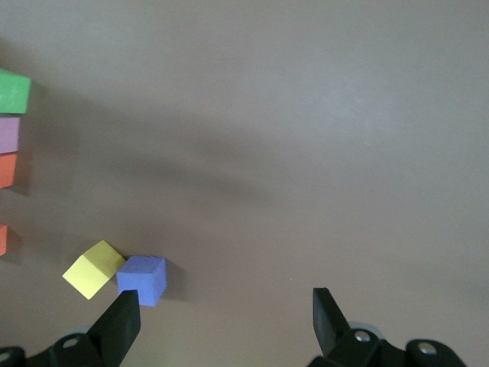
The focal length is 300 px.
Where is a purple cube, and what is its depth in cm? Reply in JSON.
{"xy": [143, 273], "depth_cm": 47.7}
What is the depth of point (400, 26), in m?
0.404
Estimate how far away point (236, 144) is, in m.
0.466
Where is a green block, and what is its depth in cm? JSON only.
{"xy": [14, 84], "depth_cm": 45.4}
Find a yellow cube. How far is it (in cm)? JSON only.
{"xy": [99, 264], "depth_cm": 48.3}
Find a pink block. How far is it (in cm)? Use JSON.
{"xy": [9, 124], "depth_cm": 48.1}
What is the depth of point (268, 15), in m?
0.419
